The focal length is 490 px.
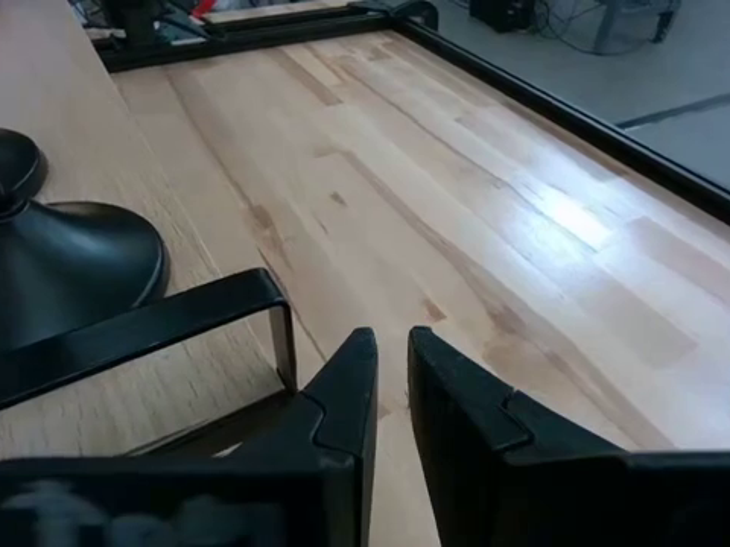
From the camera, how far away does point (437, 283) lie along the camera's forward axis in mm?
356

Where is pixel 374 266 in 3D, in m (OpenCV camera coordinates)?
(0.007, -0.005, 0.365)

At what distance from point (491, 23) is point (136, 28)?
3.26m

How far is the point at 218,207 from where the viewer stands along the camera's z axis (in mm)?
410

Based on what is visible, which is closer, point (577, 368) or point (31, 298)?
point (31, 298)

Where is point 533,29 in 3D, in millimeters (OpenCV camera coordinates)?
(1123, -1635, 3319)

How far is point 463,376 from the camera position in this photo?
81 millimetres

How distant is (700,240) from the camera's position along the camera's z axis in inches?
15.85

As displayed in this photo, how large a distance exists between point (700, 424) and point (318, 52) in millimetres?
605

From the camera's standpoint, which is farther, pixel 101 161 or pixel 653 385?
pixel 653 385

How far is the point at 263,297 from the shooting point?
92 millimetres

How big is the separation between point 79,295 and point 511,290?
29.3cm

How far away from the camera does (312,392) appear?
0.245ft

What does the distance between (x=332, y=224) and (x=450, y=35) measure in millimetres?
3231

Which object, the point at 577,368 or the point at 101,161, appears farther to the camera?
the point at 577,368

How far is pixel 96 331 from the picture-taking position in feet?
0.27

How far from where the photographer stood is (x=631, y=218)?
422mm
